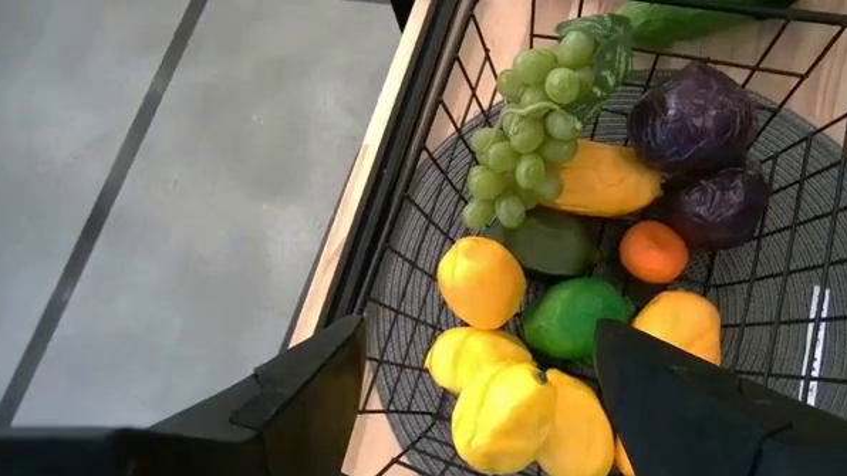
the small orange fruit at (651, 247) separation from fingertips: 9 in
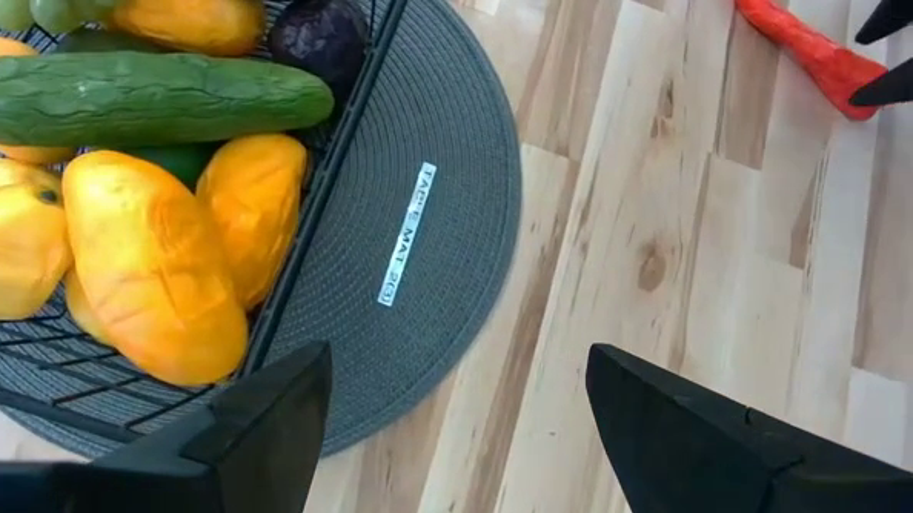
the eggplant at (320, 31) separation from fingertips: 9 in
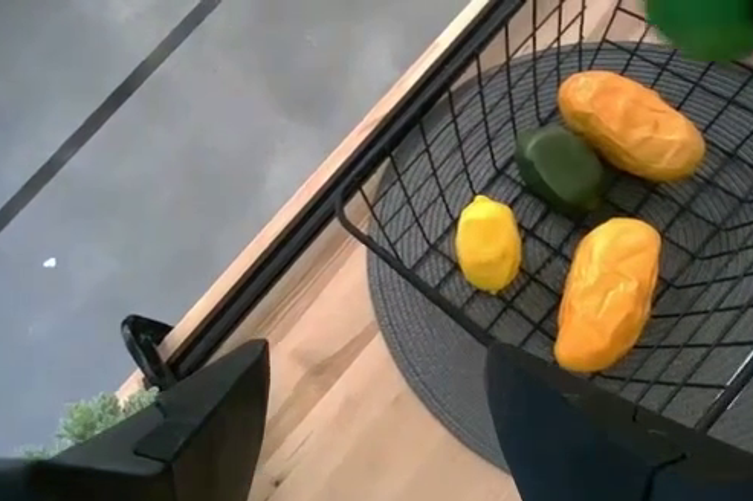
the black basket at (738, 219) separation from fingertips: 15 in
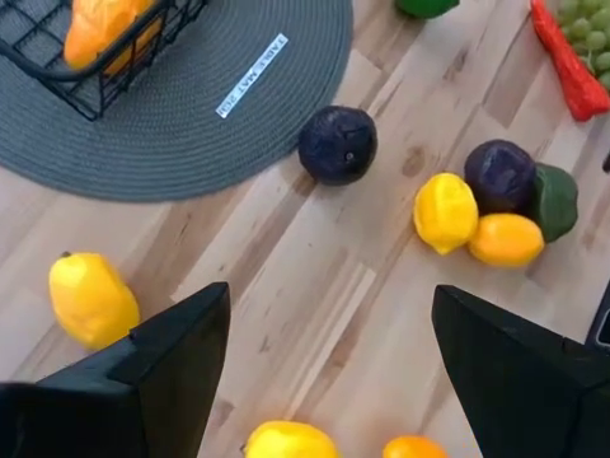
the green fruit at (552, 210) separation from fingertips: 13 in
